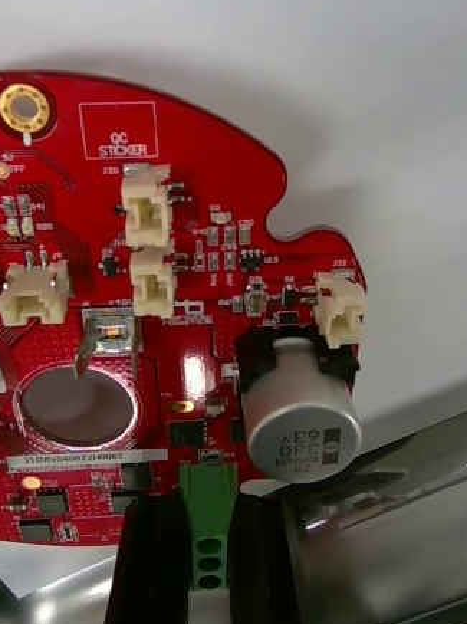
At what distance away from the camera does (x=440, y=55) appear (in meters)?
0.084

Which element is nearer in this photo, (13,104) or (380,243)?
(13,104)

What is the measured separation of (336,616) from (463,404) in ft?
0.174

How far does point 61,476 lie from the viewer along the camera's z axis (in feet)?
0.358

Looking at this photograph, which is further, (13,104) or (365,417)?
(365,417)

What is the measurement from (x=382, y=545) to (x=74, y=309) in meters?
0.090

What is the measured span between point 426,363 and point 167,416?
0.056 metres

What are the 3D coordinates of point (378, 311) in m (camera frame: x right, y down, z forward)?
(0.028, 0.000, 0.112)

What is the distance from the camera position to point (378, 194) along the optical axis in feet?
0.318

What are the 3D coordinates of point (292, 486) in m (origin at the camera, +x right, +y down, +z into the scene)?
(0.013, 0.040, 0.135)

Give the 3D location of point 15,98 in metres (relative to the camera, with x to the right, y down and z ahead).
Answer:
(-0.028, -0.027, 0.068)

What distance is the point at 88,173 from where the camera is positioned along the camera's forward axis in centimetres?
7.5

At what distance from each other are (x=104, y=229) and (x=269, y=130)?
30mm

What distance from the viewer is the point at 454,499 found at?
0.438 feet

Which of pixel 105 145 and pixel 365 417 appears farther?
pixel 365 417

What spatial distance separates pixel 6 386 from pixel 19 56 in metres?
0.053

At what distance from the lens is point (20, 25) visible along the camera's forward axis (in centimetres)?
7.2

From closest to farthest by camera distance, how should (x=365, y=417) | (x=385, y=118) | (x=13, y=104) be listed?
1. (x=13, y=104)
2. (x=385, y=118)
3. (x=365, y=417)

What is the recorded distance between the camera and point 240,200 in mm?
82

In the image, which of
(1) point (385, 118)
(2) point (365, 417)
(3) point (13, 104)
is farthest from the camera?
(2) point (365, 417)

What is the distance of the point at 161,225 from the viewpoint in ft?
0.246

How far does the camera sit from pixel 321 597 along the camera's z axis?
129 mm

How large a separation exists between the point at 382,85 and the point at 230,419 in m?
0.063
